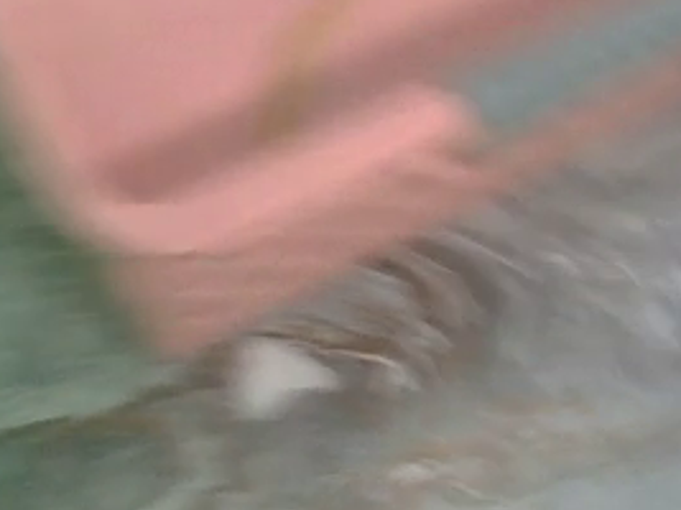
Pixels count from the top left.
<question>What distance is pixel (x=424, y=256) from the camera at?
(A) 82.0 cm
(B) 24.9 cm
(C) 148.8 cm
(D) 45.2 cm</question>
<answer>(B)</answer>
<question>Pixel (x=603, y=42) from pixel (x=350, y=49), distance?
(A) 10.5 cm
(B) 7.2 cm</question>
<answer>(A)</answer>
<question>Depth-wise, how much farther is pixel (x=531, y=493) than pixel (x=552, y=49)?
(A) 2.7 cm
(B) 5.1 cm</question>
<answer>(B)</answer>
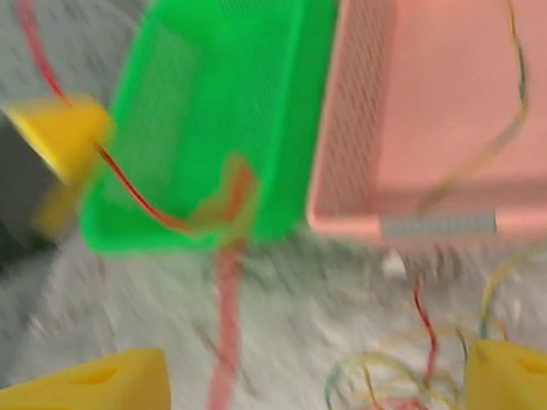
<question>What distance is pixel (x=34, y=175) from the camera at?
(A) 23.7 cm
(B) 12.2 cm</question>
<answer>(A)</answer>
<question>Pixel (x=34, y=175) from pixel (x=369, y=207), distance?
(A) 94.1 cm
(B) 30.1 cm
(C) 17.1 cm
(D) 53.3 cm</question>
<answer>(B)</answer>
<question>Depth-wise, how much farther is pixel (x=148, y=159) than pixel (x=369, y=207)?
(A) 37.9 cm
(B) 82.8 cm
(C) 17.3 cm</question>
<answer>(C)</answer>
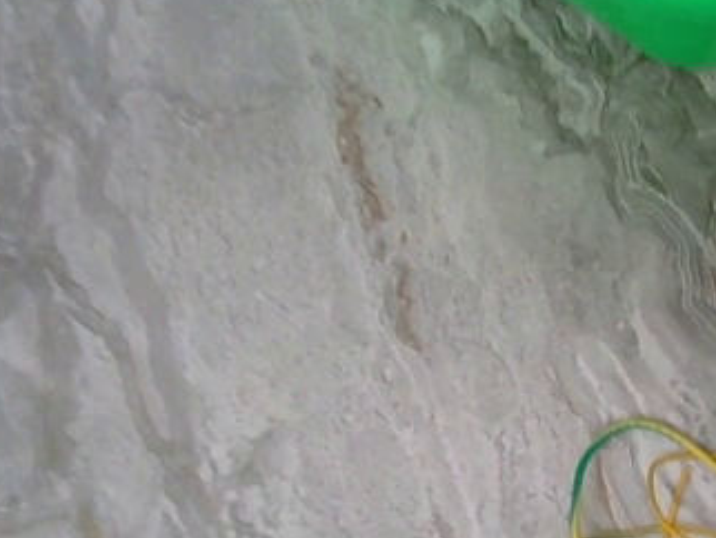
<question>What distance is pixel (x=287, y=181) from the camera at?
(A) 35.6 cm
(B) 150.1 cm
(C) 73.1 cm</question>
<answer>(A)</answer>
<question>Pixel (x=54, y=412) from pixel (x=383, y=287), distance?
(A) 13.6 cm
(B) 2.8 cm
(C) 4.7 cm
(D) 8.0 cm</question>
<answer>(A)</answer>
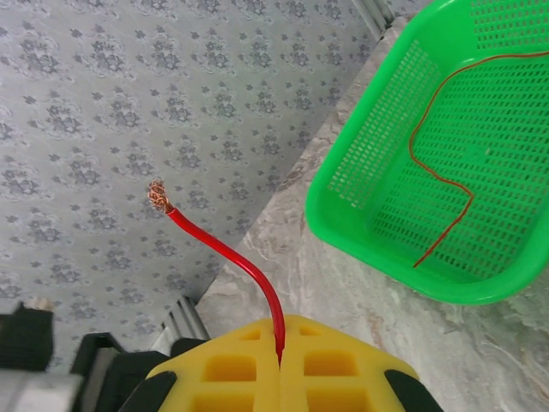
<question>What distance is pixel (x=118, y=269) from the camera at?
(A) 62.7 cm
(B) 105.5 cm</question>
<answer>(A)</answer>
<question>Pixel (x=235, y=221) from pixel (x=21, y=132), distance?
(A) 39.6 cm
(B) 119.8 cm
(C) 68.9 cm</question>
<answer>(A)</answer>
